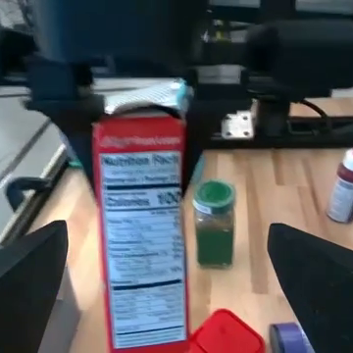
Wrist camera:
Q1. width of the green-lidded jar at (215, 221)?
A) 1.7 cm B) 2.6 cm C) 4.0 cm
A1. C)

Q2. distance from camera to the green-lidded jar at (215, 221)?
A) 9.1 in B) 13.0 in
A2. B)

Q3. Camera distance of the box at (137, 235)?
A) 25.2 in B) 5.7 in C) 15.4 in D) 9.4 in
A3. B)

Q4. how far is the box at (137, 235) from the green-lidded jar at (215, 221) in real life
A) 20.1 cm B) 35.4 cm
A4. A)

